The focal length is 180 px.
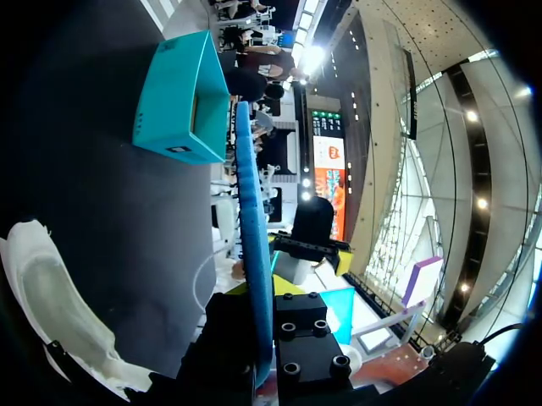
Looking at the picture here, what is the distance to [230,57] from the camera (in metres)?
1.233

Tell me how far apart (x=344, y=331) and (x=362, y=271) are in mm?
4955

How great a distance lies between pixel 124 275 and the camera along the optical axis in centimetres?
24.5

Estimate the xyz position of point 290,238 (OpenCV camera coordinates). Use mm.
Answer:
(35, 53, 303)

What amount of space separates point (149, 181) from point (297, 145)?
649.5 centimetres

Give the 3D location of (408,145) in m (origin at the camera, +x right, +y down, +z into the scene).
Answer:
(4.028, -1.780, 3.803)

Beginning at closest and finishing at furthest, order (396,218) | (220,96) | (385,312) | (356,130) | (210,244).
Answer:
(220,96) < (210,244) < (385,312) < (396,218) < (356,130)

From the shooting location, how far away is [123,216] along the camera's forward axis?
26.1cm

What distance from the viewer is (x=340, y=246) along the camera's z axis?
0.889 ft

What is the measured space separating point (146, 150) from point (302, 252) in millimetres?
402

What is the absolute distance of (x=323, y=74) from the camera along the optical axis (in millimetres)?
5566

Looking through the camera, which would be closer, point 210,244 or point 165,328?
point 165,328

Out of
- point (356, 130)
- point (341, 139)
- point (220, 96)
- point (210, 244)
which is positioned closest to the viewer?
point (220, 96)

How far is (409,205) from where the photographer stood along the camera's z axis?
397.9cm

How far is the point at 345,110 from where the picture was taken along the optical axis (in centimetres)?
567.7

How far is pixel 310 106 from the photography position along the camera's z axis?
5963 mm

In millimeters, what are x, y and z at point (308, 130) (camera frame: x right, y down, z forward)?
(1463, -2861, 6150)

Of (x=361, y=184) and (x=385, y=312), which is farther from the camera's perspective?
(x=361, y=184)

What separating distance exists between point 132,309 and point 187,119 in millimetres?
394

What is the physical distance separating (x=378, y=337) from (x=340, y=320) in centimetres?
193.2

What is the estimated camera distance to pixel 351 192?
5942 mm

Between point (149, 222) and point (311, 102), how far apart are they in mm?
7111

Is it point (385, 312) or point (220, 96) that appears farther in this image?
point (385, 312)
